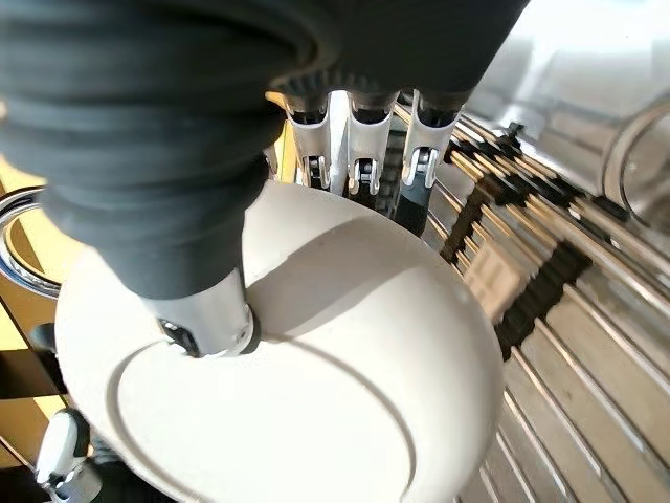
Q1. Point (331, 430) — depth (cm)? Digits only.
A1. 13.7

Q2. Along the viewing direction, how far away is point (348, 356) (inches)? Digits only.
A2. 4.6

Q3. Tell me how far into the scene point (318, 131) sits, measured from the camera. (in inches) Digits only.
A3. 6.3

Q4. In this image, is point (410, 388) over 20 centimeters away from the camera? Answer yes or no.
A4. No

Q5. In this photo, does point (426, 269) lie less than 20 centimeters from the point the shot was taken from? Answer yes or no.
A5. Yes

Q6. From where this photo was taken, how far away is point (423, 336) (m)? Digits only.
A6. 0.117

